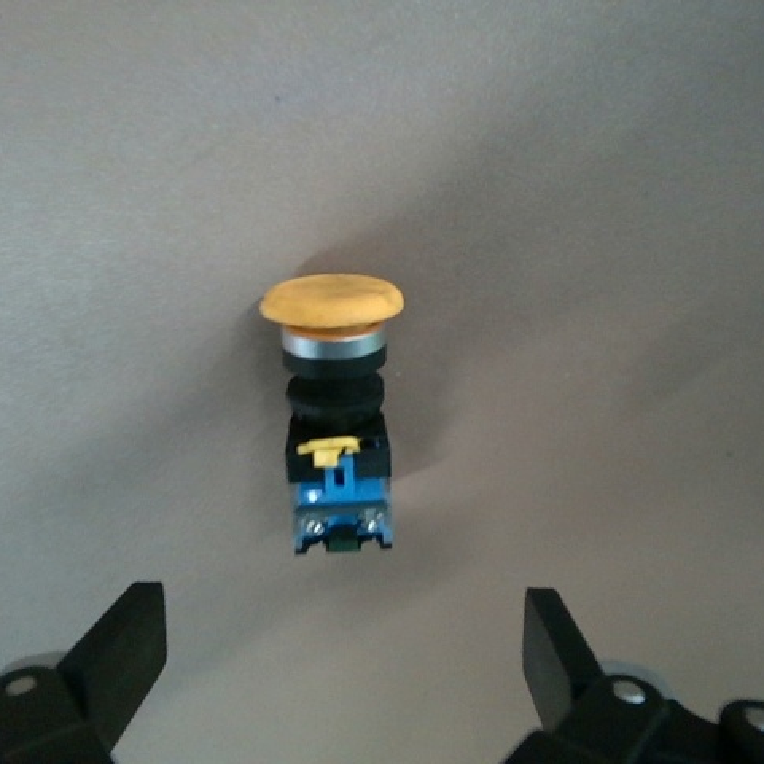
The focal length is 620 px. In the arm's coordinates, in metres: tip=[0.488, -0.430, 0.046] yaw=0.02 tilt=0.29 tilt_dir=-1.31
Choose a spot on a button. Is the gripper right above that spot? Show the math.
Button: pixel (333, 408)
Where the gripper would land: (341, 510)
Gap right in the picture ~ 0.000 m
Gap up in the picture ~ 0.053 m
Picture right, in the arm's axes = (cos(yaw), sin(yaw)) = (cos(0.02), sin(0.02)) = (1.000, 0.020)
Picture up, in the arm's axes = (-sin(yaw), cos(yaw)) = (-0.020, 1.000)
Move = gap right * picture right + gap up * picture up = 0.000 * (1.000, 0.020) + 0.053 * (-0.020, 1.000) = (-0.001, 0.053) m
New position = tip + move = (0.488, -0.430) + (-0.001, 0.053) = (0.487, -0.377) m
Distance to move = sqrt((-0.001)**2 + 0.053**2) = 0.053 m
Lined up (within 0.02 m)? 0.053 >= 0.02, so no
